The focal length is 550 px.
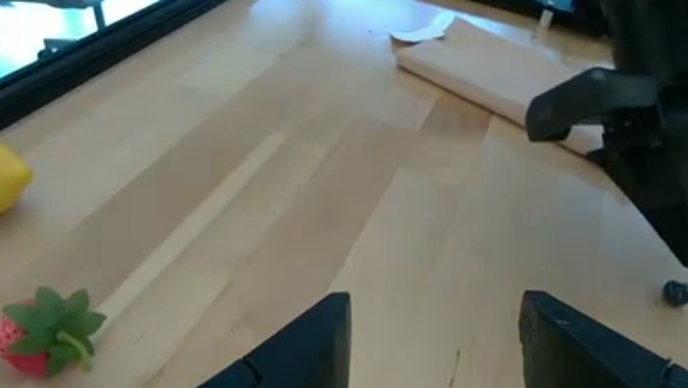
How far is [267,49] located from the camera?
502 mm

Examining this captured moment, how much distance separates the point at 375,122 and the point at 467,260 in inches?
6.00

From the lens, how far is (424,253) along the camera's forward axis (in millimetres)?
319

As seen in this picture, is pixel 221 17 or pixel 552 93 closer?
pixel 552 93

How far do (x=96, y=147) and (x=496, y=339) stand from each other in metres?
0.276

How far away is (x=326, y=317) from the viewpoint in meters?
0.092

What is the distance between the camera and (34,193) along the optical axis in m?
0.325

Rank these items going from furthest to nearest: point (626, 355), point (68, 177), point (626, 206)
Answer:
point (626, 206) → point (68, 177) → point (626, 355)

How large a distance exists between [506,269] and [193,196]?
7.60 inches

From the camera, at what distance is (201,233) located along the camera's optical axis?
0.313 m

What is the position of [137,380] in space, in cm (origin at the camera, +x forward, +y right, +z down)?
(23.7, -8.9, 8.1)

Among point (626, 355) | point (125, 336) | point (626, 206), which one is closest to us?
point (626, 355)

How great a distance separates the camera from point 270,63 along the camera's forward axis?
48.3 centimetres

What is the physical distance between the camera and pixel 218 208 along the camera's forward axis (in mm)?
331

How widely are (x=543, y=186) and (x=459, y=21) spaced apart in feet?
0.809

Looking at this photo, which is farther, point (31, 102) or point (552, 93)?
point (31, 102)

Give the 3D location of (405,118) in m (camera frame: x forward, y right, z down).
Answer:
(0.435, 0.049, -0.059)

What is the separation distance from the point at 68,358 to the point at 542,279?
0.810ft

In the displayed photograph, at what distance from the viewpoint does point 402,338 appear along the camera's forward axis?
0.884 feet

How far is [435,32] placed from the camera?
55.9 cm

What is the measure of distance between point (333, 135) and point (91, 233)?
0.580ft

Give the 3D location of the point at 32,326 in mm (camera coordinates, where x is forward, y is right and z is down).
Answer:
(223, -124, 53)

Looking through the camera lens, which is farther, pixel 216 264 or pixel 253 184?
pixel 253 184
